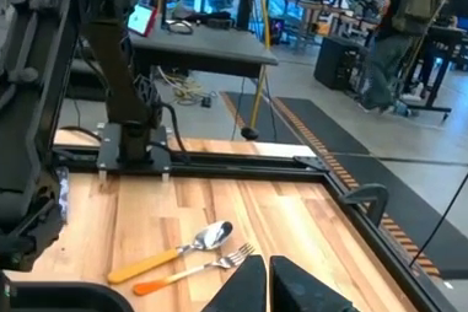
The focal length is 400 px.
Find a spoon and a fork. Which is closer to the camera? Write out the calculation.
Spoon: at (213, 236), depth ≈ 56.1 cm
Fork: at (175, 278), depth ≈ 49.7 cm
Comparison: 49.7 < 56.1
Answer: fork
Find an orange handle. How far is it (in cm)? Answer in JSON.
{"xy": [122, 274], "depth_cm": 48.7}
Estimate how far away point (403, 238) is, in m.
2.227
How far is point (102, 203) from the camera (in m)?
0.619
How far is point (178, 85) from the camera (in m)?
3.791
